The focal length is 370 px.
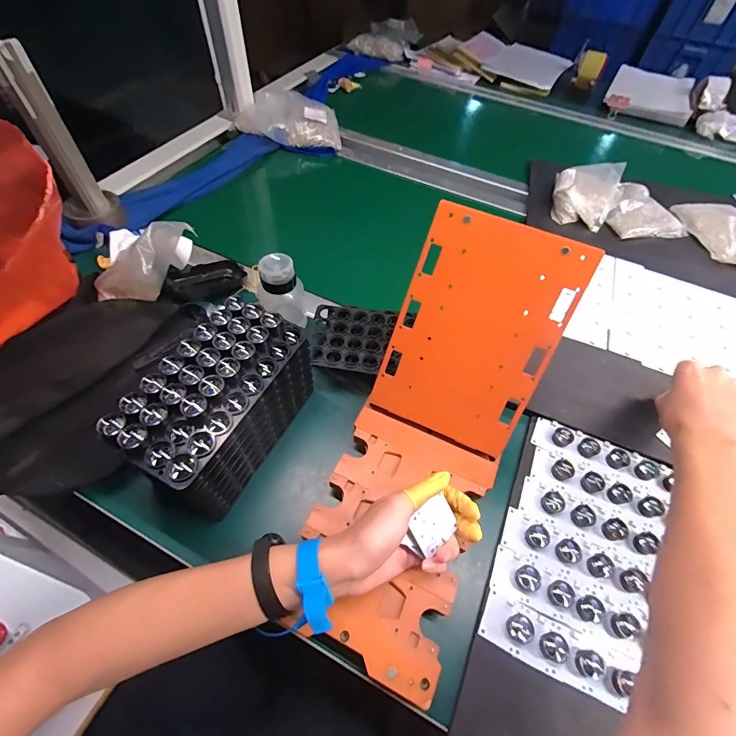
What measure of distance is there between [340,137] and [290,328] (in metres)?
0.64

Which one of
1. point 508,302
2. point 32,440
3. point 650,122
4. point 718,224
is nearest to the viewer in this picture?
point 508,302

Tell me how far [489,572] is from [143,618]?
32.0cm

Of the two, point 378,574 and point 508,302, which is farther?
point 508,302

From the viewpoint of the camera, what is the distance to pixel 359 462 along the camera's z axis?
1.362 ft

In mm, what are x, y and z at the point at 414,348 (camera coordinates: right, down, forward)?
(51, -21, 412)

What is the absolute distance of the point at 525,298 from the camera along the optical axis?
0.37m

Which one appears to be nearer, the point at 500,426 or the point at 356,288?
the point at 500,426

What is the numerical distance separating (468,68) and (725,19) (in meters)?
1.43

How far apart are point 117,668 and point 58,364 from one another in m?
0.34

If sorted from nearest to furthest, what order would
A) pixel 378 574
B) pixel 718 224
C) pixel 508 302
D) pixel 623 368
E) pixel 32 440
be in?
pixel 378 574 → pixel 508 302 → pixel 32 440 → pixel 623 368 → pixel 718 224

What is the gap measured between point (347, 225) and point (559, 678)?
97.2cm

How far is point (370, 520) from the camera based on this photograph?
12.27 inches

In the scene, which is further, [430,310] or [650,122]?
[650,122]

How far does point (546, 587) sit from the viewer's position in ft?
1.23

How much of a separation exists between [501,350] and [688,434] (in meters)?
0.19

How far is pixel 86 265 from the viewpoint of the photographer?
1.942ft

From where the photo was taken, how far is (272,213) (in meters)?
0.98

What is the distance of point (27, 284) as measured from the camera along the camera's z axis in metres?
0.46

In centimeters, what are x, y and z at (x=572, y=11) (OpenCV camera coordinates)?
(101.6, -176.7, 183.3)

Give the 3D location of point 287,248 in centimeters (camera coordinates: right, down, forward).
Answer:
(-23.1, -34.3, 106.2)

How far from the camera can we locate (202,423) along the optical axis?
33.4cm

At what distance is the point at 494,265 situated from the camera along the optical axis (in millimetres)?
368
